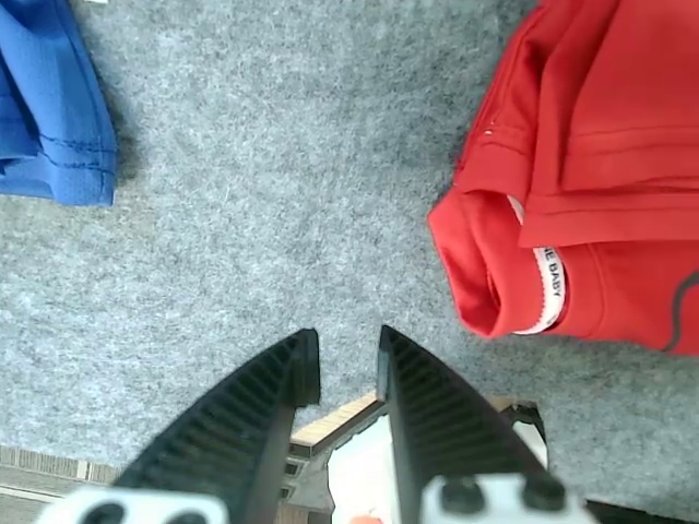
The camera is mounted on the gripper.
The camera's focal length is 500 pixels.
**Let me check the distance from the blue shirt at (44, 98) to the spot at pixel (528, 152).**
Approx. 4.6 inches

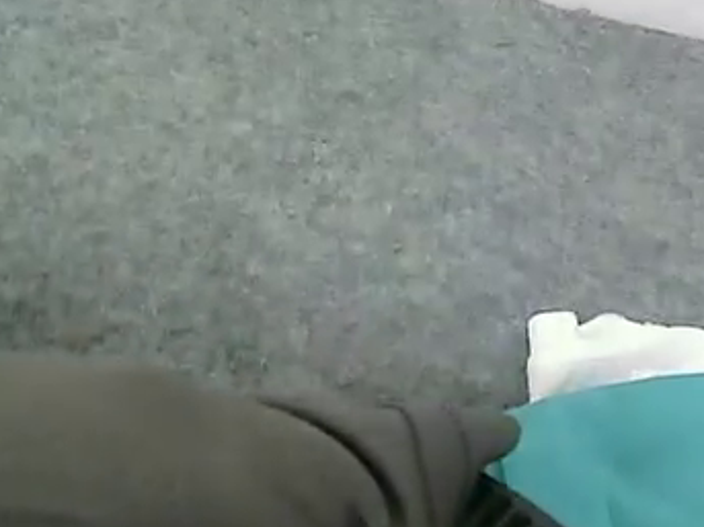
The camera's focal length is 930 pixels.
**Let me check the distance from the spot at pixel (364, 70) to the spot at pixel (183, 105).**
Approx. 3.4 inches

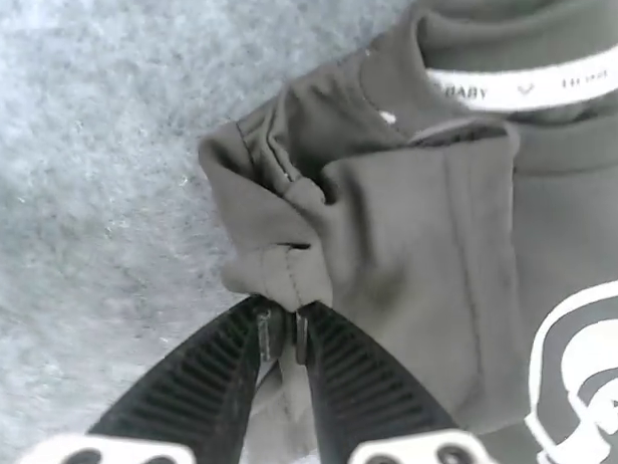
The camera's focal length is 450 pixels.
**Let me check the distance from the dark shirt at (438, 240) to the spot at pixel (177, 39).**
Approx. 4.1 inches

